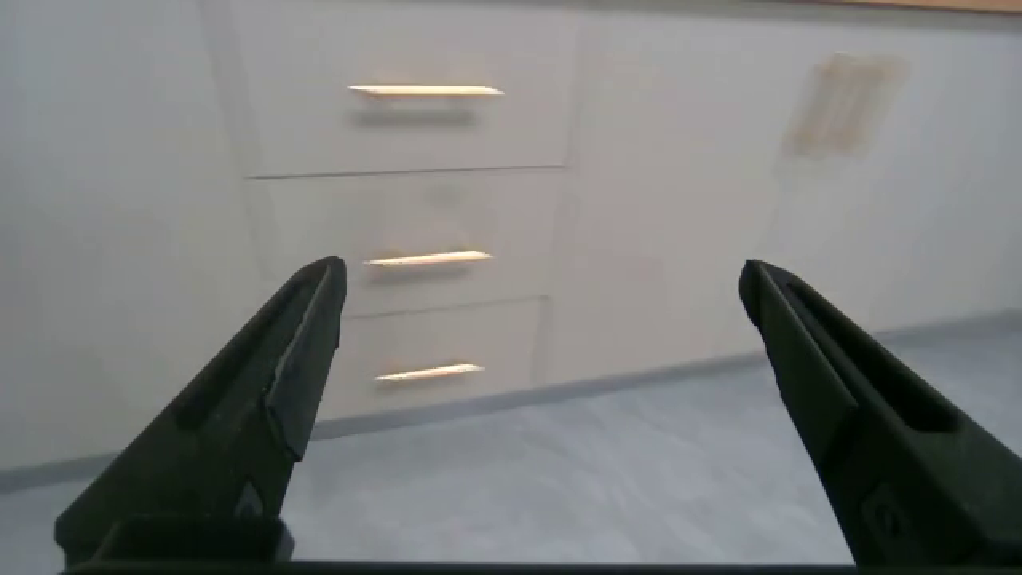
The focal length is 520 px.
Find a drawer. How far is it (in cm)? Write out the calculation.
Position in the image: (307, 48)
Edges: (224, 87), (570, 87)
Size in the image = 570 − 224 = 346 px
Physical size ≈ 39.4 cm
Distance from the camera = focal length × physical size / size in the image = 520 × 39.4 / 346 = 59.2 cm
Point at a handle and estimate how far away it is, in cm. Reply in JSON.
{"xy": [459, 368], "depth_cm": 91.4}
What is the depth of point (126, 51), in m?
0.497
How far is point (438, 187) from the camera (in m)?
0.690
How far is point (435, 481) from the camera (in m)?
0.900
